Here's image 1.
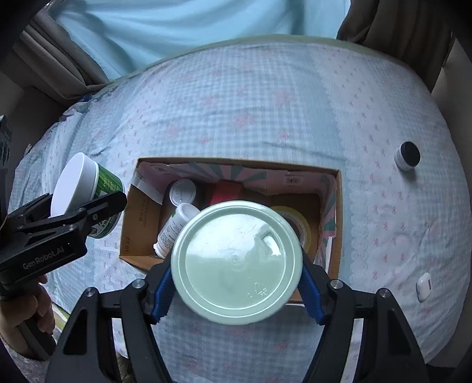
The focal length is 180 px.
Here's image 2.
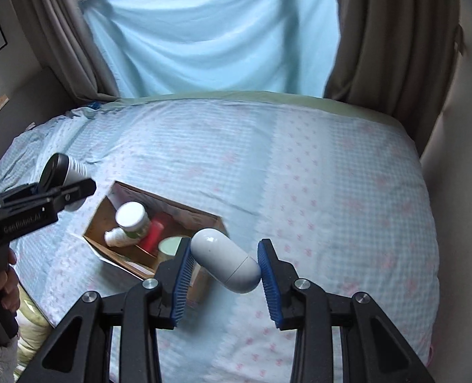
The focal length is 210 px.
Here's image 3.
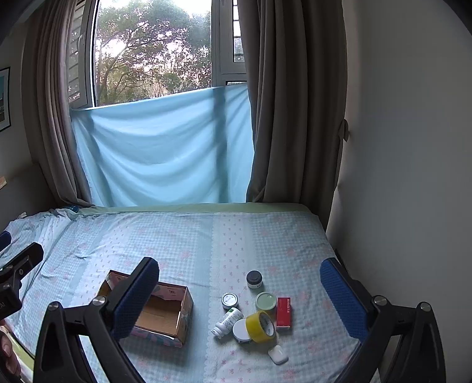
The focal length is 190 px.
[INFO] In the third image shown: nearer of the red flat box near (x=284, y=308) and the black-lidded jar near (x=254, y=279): The red flat box.
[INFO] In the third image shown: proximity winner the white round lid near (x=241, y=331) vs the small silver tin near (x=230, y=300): The white round lid.
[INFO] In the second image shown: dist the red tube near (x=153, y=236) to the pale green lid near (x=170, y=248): 8cm.
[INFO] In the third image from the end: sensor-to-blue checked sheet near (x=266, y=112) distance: 33cm.
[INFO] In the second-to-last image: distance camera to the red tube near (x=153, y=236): 42cm.
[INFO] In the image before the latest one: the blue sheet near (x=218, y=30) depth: 69cm.
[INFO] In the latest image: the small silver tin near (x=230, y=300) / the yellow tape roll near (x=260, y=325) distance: 17cm.
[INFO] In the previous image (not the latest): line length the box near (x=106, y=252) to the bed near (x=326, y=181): 52cm.
